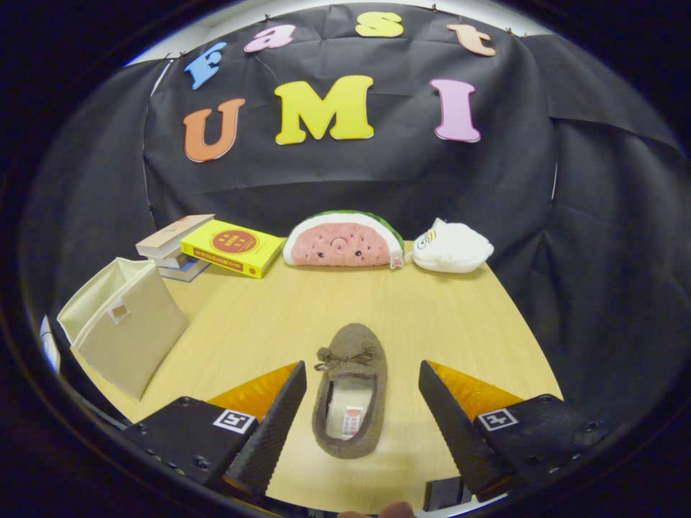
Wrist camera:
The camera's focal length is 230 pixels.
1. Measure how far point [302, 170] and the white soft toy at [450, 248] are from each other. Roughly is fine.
around 60 centimeters
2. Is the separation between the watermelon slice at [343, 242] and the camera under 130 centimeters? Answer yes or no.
yes
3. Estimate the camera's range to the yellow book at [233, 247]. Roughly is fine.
around 58 centimeters
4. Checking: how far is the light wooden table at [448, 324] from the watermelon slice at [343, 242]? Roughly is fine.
around 31 centimeters
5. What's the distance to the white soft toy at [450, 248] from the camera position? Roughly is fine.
around 48 centimeters
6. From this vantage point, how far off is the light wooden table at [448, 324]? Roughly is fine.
around 37 centimeters
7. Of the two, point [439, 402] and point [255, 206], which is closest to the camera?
point [439, 402]
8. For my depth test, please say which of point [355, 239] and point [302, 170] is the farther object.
point [302, 170]
